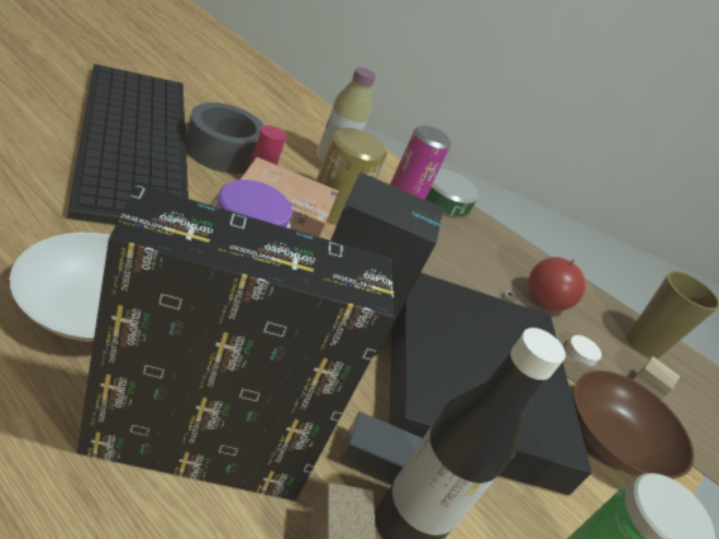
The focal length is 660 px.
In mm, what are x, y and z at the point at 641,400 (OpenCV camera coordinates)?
(328, 153, 774)

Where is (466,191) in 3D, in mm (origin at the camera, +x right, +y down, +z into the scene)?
(161, -118, 999)

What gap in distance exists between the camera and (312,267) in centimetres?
42.3

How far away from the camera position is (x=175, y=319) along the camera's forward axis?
1.368 feet

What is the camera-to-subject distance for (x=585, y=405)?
75.5 cm

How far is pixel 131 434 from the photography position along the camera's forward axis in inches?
19.31

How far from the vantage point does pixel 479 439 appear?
457mm

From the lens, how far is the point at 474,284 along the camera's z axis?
880mm

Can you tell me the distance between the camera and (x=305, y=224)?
763 mm

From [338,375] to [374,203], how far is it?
8.98 inches

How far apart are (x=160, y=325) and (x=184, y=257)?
60 mm

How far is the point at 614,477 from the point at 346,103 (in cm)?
57.1

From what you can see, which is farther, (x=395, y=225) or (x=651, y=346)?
(x=651, y=346)

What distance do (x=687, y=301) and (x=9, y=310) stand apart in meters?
0.761

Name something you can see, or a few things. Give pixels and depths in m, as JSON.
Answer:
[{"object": "box", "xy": [462, 356], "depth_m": 0.692}, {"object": "block", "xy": [657, 377], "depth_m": 0.804}, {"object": "can", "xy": [422, 161], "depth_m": 0.863}]

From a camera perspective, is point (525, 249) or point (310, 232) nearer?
point (310, 232)

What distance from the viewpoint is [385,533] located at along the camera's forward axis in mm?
542
